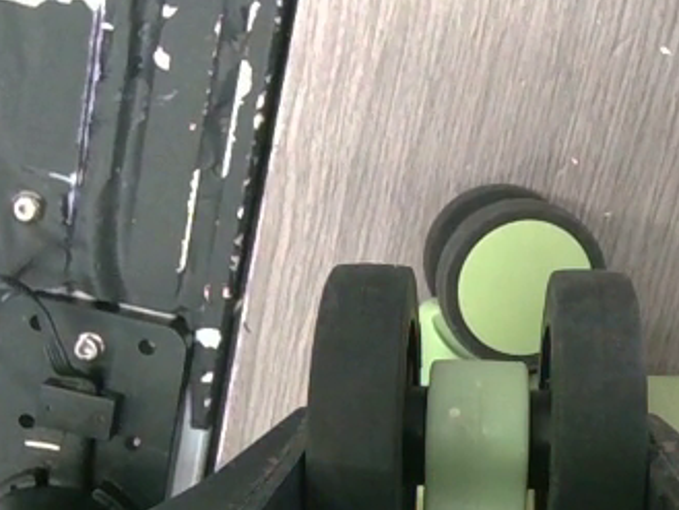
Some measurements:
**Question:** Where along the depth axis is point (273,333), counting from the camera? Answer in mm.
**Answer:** Estimated at 347mm.

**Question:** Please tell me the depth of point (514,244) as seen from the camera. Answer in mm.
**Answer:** About 278mm.

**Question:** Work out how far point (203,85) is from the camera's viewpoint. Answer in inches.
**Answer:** About 13.0in from the camera.

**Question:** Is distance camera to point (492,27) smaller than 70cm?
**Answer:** Yes.

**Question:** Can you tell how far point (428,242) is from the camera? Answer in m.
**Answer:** Estimated at 0.323m.

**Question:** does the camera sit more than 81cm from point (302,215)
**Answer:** No.

